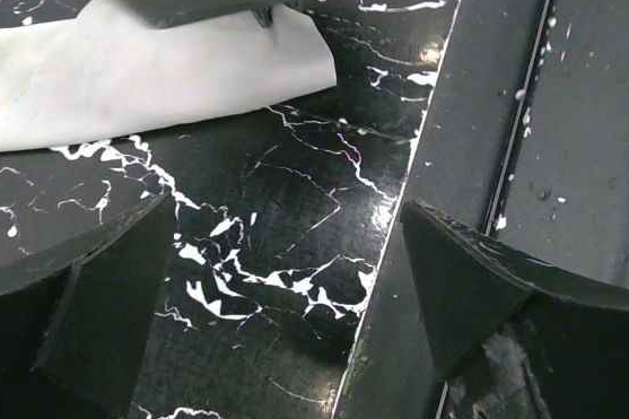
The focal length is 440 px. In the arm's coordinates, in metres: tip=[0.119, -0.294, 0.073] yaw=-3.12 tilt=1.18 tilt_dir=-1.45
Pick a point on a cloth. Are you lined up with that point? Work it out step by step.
Cloth: at (96, 76)
Spot straight below the gripper: (318, 234)
Error right in the picture: about -0.128 m
Error up in the picture: about 0.092 m
Picture right, in the arm's axes = (cos(yaw), sin(yaw)) = (cos(-3.12), sin(-3.12)) = (-1.000, -0.022)
Picture up, in the arm's axes = (-sin(yaw), cos(yaw)) = (0.022, -1.000)
Move = error right * picture right + error up * picture up = -0.128 * (-1.000, -0.022) + 0.092 * (0.022, -1.000) = (0.130, -0.089) m
Target = tip + move = (0.119, -0.294) + (0.130, -0.089) = (0.249, -0.383) m
Length of the move = sqrt(0.130^2 + (-0.089)^2) = 0.158 m
Lined up (within 0.02 m)? 0.158 >= 0.02, so no
